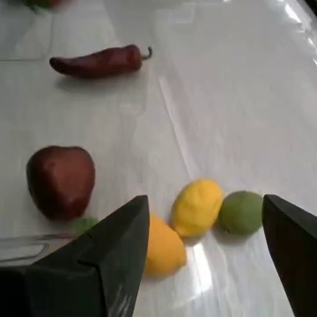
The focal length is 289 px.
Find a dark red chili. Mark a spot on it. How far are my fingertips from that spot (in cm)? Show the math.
Where the fingertips would meet: pixel (210, 210), depth ≈ 10.9 cm
Dark red chili: pixel (101, 60), depth ≈ 40.5 cm
Forward = object depth - fingertip depth = 40.5 - 10.9 = 29.6 cm
Right of the fingertips ≈ -12.4 cm
Down from the fingertips ≈ -16.1 cm
Straight-line distance = √(forward² + right² + down²) = √(29.6² + (-12.4)² + (-16.1)²) = 35.9 cm
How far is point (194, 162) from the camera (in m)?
0.377
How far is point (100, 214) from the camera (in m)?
0.322
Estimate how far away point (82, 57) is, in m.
0.405
